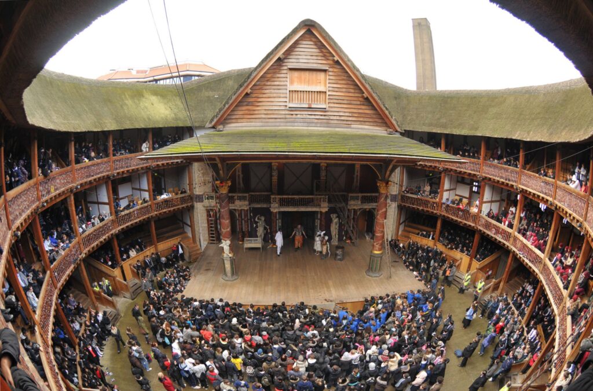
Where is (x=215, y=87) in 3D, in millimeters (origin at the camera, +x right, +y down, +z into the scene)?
(-5784, -7713, 24141)

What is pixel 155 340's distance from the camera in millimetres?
15000

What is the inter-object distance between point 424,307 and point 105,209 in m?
19.1

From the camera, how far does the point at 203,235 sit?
82.6ft

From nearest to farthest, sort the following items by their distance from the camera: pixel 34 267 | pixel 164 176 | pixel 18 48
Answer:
pixel 18 48, pixel 34 267, pixel 164 176

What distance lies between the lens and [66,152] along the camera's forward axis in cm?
1795

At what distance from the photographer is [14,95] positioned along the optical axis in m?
7.64

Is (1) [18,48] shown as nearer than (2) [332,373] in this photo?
Yes

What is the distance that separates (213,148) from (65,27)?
1098 centimetres

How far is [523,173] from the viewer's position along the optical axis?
17.9 meters

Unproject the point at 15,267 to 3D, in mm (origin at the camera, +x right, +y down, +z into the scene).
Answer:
(-9635, 2486, 11578)

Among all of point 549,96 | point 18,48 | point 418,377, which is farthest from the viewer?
point 549,96

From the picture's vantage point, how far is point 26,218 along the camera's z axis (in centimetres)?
1206

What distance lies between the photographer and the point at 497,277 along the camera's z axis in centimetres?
2095

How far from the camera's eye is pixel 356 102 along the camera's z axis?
1967 centimetres

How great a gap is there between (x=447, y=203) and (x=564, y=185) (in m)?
8.37

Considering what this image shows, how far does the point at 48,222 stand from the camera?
16.8 metres

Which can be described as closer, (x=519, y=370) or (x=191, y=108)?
(x=519, y=370)

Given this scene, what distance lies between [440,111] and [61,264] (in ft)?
75.5

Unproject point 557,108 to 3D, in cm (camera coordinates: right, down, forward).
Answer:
(1255, -421, 1622)

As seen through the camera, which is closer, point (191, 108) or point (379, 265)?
point (379, 265)

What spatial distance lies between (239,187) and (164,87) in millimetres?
8841

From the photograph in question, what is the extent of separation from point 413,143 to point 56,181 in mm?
17629
